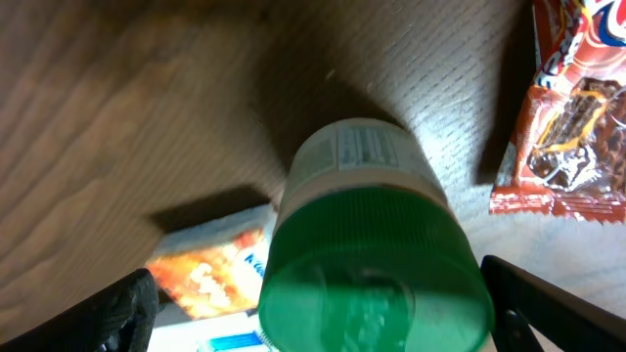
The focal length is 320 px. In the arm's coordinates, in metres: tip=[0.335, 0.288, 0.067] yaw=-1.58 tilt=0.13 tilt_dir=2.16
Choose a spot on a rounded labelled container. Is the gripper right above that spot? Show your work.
Rounded labelled container: pixel (375, 288)
Where the gripper would land: (309, 291)
Gap right in the picture: about 0.018 m
Gap up in the picture: about 0.012 m
Picture right, in the arm's axes = (cos(yaw), sin(yaw)) = (cos(-1.58), sin(-1.58)) = (-0.009, -1.000)
Picture up, in the arm's axes = (-sin(yaw), cos(yaw)) = (1.000, -0.009)
Move = gap right * picture right + gap up * picture up = 0.018 * (-0.009, -1.000) + 0.012 * (1.000, -0.009) = (0.012, -0.018) m
Target = tip + move = (0.335, 0.288) + (0.012, -0.018) = (0.347, 0.270) m
Distance to move = sqrt(0.012^2 + (-0.018)^2) = 0.022 m
Lined up (within 0.02 m)? 0.022 >= 0.02, so no
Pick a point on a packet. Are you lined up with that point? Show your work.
Packet: pixel (561, 174)
Where the gripper would land: (309, 291)
Gap right in the picture: about 0.097 m
Gap up in the picture: about 0.015 m
Picture right, in the arm's axes = (cos(yaw), sin(yaw)) = (cos(-1.58), sin(-1.58)) = (-0.009, -1.000)
Picture up, in the arm's axes = (-sin(yaw), cos(yaw)) = (1.000, -0.009)
Move = gap right * picture right + gap up * picture up = 0.097 * (-0.009, -1.000) + 0.015 * (1.000, -0.009) = (0.014, -0.097) m
Target = tip + move = (0.335, 0.288) + (0.014, -0.097) = (0.349, 0.191) m
Distance to move = sqrt(0.014^2 + (-0.097)^2) = 0.098 m
Lined up (within 0.02 m)? 0.098 >= 0.02, so no
